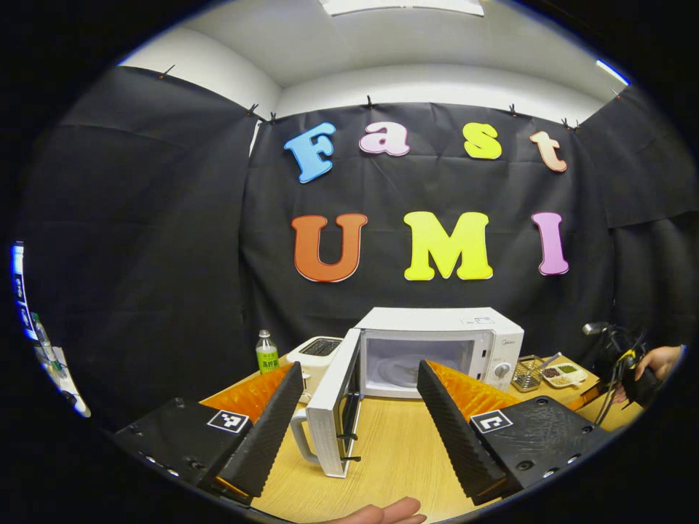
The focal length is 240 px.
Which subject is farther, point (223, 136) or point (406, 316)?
point (223, 136)

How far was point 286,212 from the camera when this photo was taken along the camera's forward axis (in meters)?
0.93

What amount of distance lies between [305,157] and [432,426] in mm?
1169

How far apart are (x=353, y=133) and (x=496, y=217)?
2.431 ft

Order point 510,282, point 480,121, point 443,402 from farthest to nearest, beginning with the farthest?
point 480,121, point 510,282, point 443,402

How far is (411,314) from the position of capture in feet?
2.13

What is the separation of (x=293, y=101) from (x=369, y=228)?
4.132 feet

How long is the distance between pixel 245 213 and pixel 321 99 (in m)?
0.99

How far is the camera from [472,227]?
777 mm

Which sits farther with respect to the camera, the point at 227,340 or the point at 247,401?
the point at 227,340

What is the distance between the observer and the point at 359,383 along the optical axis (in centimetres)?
49.1

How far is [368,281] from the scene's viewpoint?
845mm

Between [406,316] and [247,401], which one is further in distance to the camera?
[406,316]

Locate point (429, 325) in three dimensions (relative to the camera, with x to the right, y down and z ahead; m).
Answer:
(0.187, 0.170, 0.503)

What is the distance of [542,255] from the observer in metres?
0.67

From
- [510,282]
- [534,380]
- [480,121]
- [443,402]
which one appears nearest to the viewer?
[443,402]

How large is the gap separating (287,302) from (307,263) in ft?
0.64

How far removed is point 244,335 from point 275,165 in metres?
0.87

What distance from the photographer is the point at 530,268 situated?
686 mm

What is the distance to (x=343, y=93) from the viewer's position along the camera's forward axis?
1.09m

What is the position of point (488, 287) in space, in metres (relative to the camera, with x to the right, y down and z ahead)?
(0.507, 0.104, 0.737)

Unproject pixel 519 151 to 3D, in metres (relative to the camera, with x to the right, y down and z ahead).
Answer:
(0.758, -0.585, 0.732)

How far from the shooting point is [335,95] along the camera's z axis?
1105 mm
